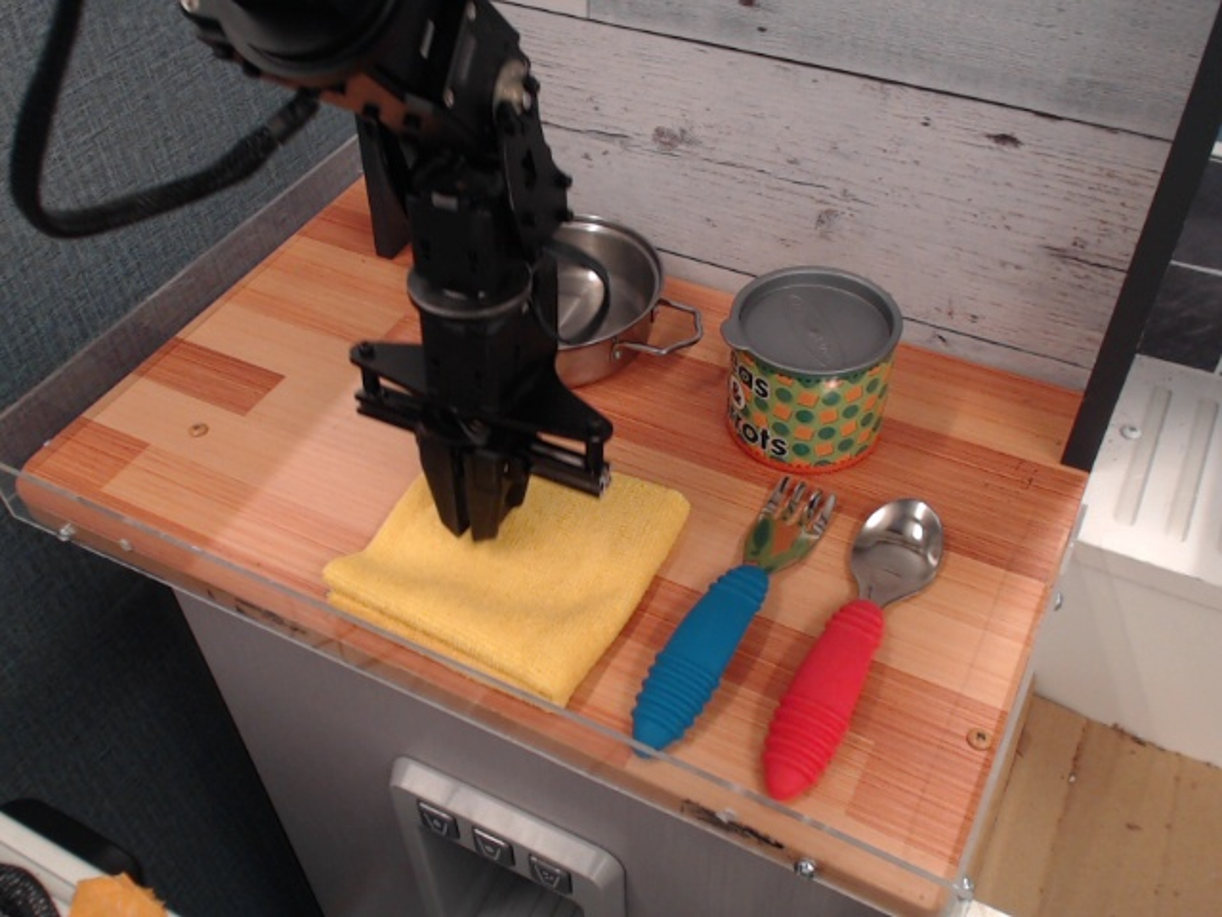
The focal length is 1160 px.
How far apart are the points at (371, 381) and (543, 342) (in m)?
0.067
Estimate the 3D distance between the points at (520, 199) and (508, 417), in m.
0.080
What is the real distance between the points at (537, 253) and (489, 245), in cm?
2.0
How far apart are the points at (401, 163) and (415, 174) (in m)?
0.010
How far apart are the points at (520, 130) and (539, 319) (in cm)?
8.5
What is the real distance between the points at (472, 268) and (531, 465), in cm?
8.1
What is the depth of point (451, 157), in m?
0.365
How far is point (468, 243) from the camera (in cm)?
35.4
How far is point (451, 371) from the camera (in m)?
0.392
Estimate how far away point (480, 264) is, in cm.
35.7
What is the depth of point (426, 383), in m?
0.403
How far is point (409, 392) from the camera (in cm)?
43.1
